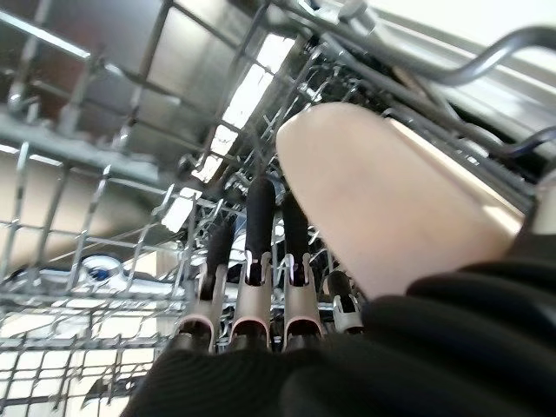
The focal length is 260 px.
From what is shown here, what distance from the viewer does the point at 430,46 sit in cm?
19.5

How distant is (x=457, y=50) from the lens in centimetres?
17.6

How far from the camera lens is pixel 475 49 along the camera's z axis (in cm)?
16.5
